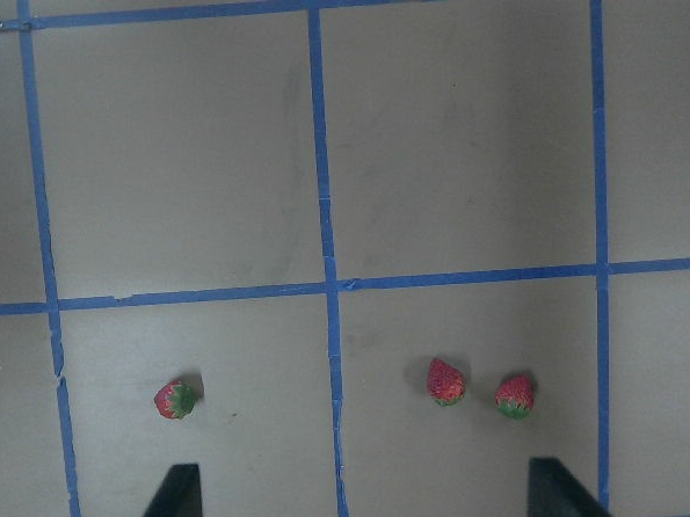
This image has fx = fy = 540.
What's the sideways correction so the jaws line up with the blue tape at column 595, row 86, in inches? Maybe 8.5 inches to the right.
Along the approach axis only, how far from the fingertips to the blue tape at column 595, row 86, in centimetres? Approx. 31.6 centimetres.
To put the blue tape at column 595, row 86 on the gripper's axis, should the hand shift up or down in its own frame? It's up.
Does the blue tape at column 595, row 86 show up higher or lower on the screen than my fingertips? The blue tape at column 595, row 86 is higher in the picture.
